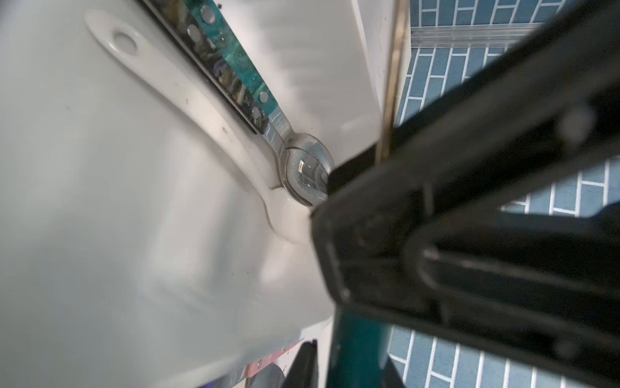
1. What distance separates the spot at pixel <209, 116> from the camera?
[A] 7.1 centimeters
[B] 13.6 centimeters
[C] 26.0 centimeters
B
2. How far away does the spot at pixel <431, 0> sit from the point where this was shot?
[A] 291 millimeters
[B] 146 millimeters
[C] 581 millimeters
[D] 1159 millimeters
C
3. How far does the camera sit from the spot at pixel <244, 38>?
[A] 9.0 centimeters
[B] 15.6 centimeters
B
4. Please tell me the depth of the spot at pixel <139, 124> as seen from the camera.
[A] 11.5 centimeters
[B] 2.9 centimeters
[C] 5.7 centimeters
A
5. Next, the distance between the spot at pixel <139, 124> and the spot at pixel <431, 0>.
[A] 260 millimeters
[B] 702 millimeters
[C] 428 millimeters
B
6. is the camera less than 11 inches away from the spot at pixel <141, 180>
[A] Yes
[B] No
A
